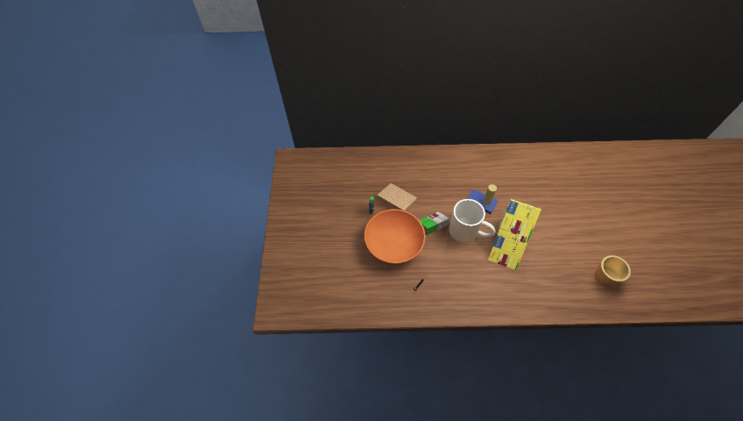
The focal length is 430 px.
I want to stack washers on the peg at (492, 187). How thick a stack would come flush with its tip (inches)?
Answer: 2.5
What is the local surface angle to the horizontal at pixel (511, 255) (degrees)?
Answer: 50
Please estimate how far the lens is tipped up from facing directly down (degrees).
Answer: 31
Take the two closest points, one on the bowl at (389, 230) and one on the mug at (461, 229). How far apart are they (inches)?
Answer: 2.7
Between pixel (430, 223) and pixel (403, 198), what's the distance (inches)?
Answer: 4.1
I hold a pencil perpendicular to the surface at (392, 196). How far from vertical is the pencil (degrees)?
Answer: 19
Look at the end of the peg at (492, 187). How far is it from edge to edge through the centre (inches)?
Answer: 0.8
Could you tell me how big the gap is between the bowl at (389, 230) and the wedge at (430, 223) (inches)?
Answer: 0.5
